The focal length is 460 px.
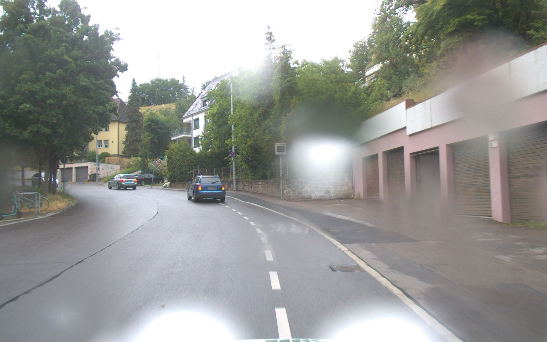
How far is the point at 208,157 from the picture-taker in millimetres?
46733

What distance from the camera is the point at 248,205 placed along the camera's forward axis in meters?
22.9

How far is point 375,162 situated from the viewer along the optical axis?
76.8ft

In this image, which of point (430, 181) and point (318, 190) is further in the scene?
point (318, 190)

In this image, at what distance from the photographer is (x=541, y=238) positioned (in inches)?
376

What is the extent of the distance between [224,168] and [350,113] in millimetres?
23583

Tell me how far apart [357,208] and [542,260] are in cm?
1144

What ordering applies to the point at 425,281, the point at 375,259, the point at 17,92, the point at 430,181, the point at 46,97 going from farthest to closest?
the point at 17,92 → the point at 46,97 → the point at 430,181 → the point at 375,259 → the point at 425,281

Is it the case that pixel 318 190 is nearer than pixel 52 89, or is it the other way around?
pixel 52 89

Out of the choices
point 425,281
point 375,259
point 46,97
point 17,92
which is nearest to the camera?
point 425,281

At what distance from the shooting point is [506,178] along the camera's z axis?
1294 cm

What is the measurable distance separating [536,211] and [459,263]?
5.75 m

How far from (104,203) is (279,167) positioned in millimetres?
10526

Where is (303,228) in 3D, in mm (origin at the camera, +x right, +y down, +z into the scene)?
(724, 1648, 13200)

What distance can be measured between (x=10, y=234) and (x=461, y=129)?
1399cm

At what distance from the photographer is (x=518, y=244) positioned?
9.02 metres

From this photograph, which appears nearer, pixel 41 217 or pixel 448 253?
pixel 448 253

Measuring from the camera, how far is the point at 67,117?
89.1 ft

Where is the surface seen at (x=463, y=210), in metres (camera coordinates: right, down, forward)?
(6.10, 1.33, 15.14)

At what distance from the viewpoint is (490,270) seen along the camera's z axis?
698 centimetres

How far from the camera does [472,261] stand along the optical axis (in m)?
7.71

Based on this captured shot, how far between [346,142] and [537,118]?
48.9 feet

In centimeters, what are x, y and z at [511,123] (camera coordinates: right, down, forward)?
(635, -116, 1251)
